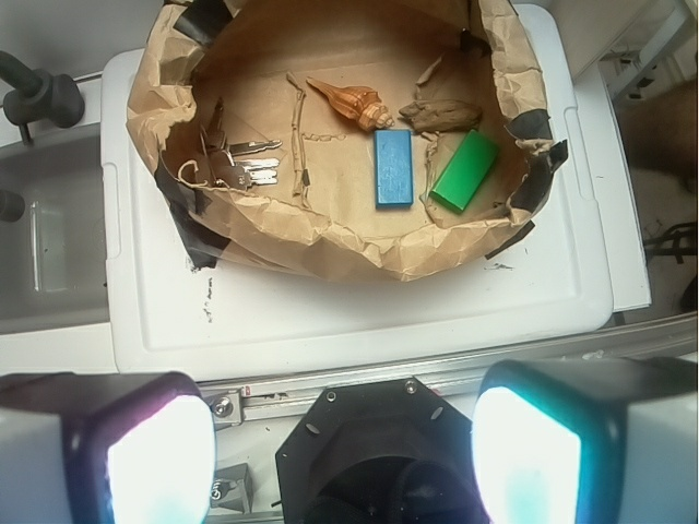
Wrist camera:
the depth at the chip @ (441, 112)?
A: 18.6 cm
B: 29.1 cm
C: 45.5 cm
B: 29.1 cm
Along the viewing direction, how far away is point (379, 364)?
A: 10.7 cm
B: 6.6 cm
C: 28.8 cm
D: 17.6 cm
C: 28.8 cm
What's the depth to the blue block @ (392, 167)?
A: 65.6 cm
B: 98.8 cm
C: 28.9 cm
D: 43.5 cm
C: 28.9 cm
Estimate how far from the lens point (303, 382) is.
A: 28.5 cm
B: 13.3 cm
A: 28.5 cm
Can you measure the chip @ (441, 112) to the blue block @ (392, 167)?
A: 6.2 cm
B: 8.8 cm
A: 6.2 cm
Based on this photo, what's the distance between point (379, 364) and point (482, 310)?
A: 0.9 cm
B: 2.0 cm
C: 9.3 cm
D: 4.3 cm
C: 9.3 cm
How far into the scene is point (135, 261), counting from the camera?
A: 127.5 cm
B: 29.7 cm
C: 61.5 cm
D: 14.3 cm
B: 29.7 cm
